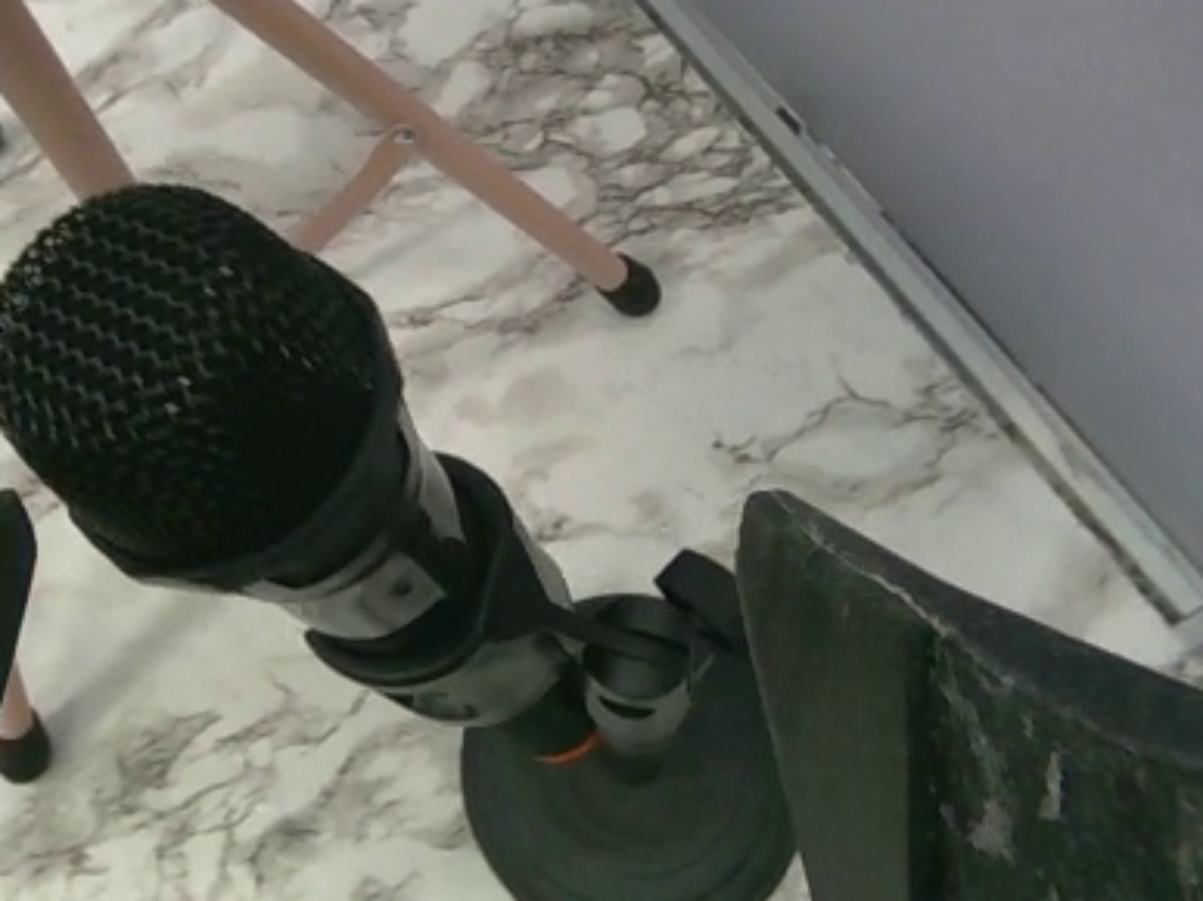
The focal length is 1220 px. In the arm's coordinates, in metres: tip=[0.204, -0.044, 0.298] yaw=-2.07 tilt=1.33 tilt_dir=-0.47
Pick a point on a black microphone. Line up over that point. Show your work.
Black microphone: at (188, 377)
Where the gripper would land: (457, 671)
Error right in the image ≈ -0.018 m
Error up in the image ≈ 0.011 m
Image right, in the arm's axes = (cos(yaw), sin(yaw)) = (cos(-2.07), sin(-2.07)) = (-0.479, -0.878)
Image up, in the arm's axes = (-sin(yaw), cos(yaw)) = (0.878, -0.479)
Move = error right × image right + error up × image up = -0.018 × (-0.479, -0.878) + 0.011 × (0.878, -0.479) = (0.018, 0.011) m
New position = tip + move = (0.204, -0.044) + (0.018, 0.011) = (0.222, -0.033) m
Length of the move = √(0.018² + 0.011²) = 0.021 m
Lined up already (within 0.02 m)? 0.021 ≥ 0.02, so no
